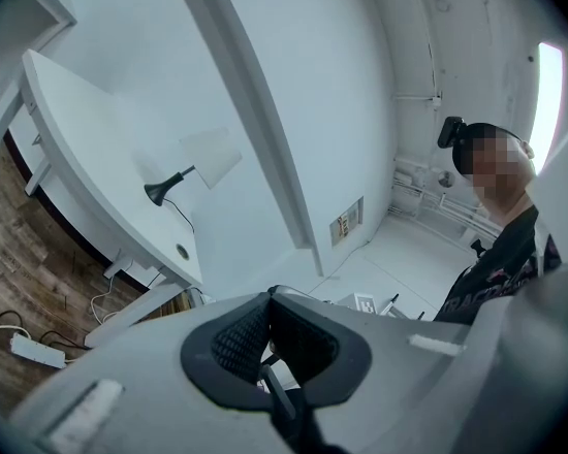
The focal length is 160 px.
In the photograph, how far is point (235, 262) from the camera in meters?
1.24

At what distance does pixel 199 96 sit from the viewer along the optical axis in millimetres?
582

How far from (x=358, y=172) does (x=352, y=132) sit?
15.79 inches

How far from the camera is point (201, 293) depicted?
3.719ft

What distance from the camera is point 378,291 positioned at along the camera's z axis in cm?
174.4

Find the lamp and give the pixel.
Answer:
[214,156]

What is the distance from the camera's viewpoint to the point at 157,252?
0.32 m

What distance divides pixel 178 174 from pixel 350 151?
1272 millimetres

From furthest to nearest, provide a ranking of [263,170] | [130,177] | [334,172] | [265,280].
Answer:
1. [265,280]
2. [334,172]
3. [263,170]
4. [130,177]

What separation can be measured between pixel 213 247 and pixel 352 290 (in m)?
1.70

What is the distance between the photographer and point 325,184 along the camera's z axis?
119.2 cm

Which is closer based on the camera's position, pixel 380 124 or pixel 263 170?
pixel 263 170

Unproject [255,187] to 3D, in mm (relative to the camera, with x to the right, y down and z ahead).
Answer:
(-189, -269, 1018)

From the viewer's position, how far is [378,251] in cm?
208.5

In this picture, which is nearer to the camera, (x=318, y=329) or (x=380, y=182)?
(x=318, y=329)

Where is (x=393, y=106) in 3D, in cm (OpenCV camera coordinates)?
(127.3, -131.3, 129.8)

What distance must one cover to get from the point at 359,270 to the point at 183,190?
2.15m

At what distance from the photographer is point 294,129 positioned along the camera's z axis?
83.0cm
